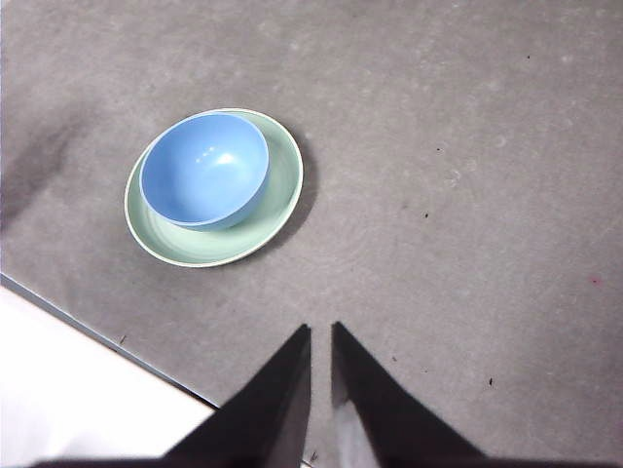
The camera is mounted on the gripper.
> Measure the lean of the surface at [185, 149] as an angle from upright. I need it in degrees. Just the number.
28
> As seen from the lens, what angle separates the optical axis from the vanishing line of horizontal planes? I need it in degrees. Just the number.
63
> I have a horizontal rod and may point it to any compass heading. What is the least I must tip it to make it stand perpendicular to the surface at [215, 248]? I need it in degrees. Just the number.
76
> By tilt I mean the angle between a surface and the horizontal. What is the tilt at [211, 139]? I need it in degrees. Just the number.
60
